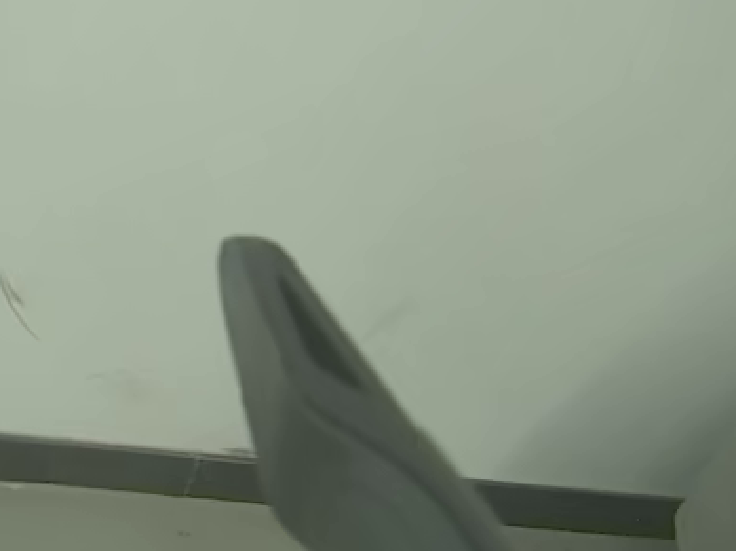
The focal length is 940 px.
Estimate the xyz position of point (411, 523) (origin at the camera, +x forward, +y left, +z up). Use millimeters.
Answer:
(81, -3, -19)

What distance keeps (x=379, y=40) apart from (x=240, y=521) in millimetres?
392

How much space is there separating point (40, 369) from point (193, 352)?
4.33 inches

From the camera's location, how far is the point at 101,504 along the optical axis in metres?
0.713

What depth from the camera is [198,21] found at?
0.528 m

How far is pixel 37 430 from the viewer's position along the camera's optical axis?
687 millimetres

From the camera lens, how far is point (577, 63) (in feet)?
1.999

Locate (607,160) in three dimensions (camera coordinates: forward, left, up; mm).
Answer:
(659, -145, 74)

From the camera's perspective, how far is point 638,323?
753 millimetres

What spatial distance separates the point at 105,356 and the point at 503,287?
277 mm

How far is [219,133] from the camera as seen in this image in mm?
576

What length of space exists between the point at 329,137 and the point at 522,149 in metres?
0.122

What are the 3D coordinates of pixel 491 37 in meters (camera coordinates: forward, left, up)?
(0.583, -0.071, 0.140)

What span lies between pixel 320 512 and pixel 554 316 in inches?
25.74

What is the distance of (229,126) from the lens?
57.4 centimetres

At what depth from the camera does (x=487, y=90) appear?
0.606 meters

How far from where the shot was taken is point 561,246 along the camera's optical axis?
2.273 feet

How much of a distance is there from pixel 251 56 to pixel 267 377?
1.562 feet
